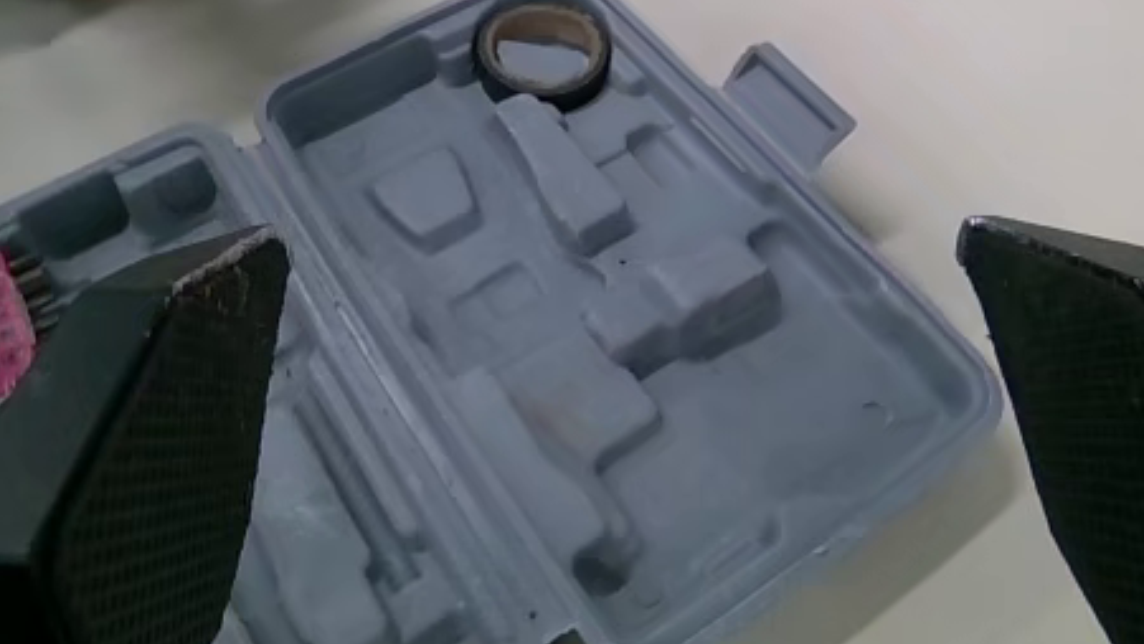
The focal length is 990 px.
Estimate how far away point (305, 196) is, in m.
0.29
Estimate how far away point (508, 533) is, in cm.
22.3
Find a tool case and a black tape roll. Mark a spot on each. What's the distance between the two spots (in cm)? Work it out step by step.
Tool case: pixel (602, 384), depth ≈ 25.6 cm
Black tape roll: pixel (546, 24), depth ≈ 33.0 cm
Gap in the image plane ≈ 10.6 cm
Depth gap = 33.0 - 25.6 = 7.4 cm
Distance = sqrt(gap in the image plane^2 + depth gap^2) = sqrt(10.6^2 + 7.4^2) = 12.9 cm
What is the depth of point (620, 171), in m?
0.30
